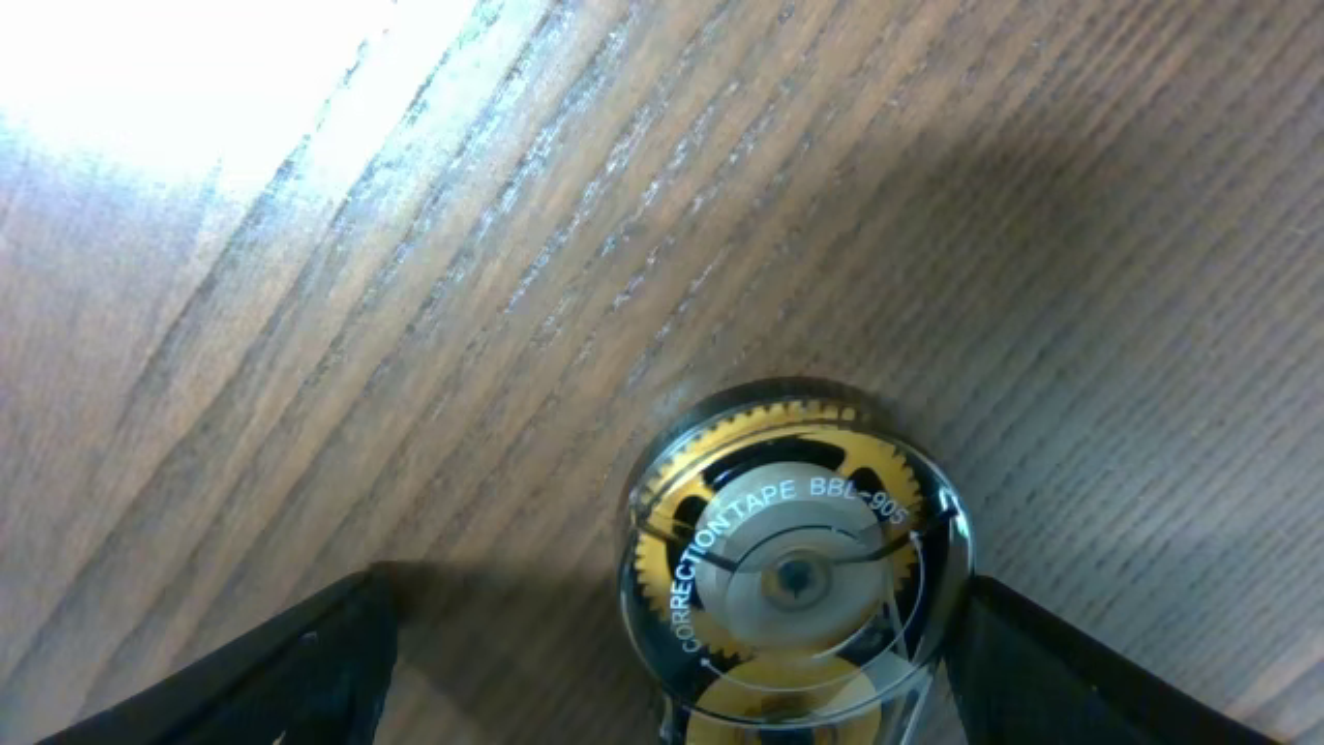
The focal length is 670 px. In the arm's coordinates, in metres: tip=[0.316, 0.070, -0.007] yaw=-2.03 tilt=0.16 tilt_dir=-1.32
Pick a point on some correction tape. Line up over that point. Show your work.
Correction tape: at (797, 559)
Going straight down, the gripper lands at: (660, 611)
Gap right in the image ≈ 0.017 m
Gap up in the image ≈ 0.010 m
Image right, in the arm's axes = (cos(yaw), sin(yaw)) = (cos(-2.03), sin(-2.03)) = (-0.443, -0.896)
Image up, in the arm's axes = (-sin(yaw), cos(yaw)) = (0.896, -0.443)
Move = gap right × image right + gap up × image up = 0.017 × (-0.443, -0.896) + 0.010 × (0.896, -0.443) = (0.001, -0.020) m
Target = tip + move = (0.316, 0.070) + (0.001, -0.020) = (0.317, 0.050) m
Length of the move = √(0.001² + (-0.020)²) = 0.02002 m
Lined up to begin with (within 0.02 m)? 0.02002 ≥ 0.02, so no
